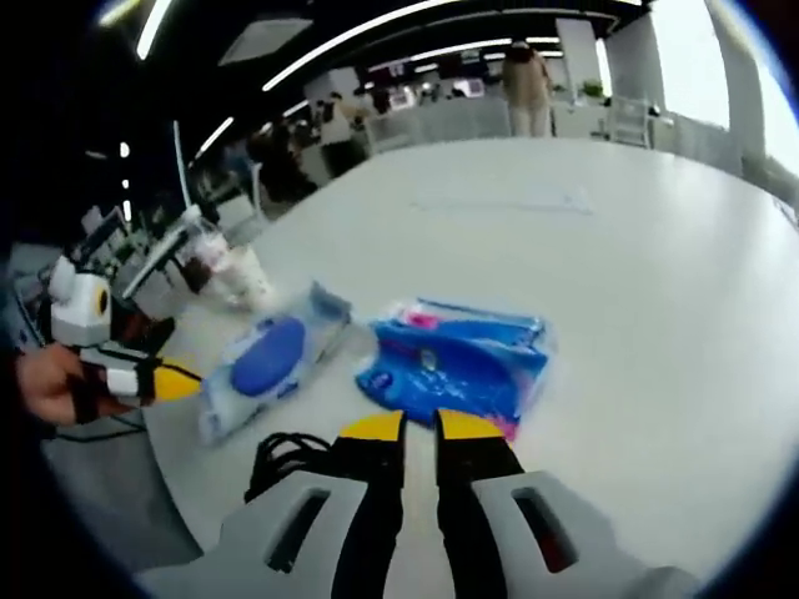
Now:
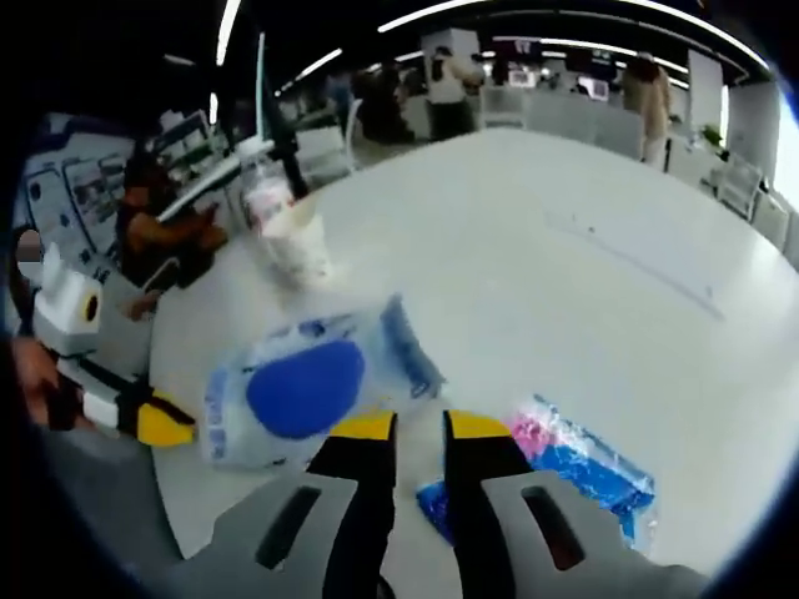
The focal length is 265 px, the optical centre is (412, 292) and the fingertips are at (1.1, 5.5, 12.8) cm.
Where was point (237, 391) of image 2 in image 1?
[222, 382]
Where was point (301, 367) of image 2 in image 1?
[263, 347]
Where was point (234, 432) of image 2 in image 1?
[224, 411]
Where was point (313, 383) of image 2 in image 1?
[274, 351]
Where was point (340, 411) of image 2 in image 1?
[295, 358]
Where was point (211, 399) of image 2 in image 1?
[203, 394]
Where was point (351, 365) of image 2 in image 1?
[296, 331]
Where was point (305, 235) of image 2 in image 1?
[244, 261]
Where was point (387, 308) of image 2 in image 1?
[311, 290]
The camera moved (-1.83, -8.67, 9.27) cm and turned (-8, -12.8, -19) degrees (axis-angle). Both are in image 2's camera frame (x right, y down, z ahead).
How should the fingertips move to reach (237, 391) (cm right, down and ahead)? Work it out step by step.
Same point in image 1: (222, 382)
Lens distortion: too large to triangulate
Depth by eye ≈ 19.0 cm
Right of the camera ≈ -15.8 cm
Down from the camera ≈ 9.0 cm
From the fingertips = (right, down, depth) − fingertips = (-15.8, 9.0, 19.0) − (1.1, 5.5, 12.8) = (-16.9, 3.5, 6.2) cm
Is that point where the fingertips would close? no
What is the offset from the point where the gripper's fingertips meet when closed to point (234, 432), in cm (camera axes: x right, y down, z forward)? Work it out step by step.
Same point in image 1: (224, 411)
Lens distortion: too large to triangulate
Depth by eye ≈ 16.0 cm
Right of the camera ≈ -14.8 cm
Down from the camera ≈ 11.6 cm
From the fingertips = (right, down, depth) − fingertips = (-14.8, 11.6, 16.0) − (1.1, 5.5, 12.8) = (-15.9, 6.1, 3.2) cm
Is that point where the fingertips would close? no
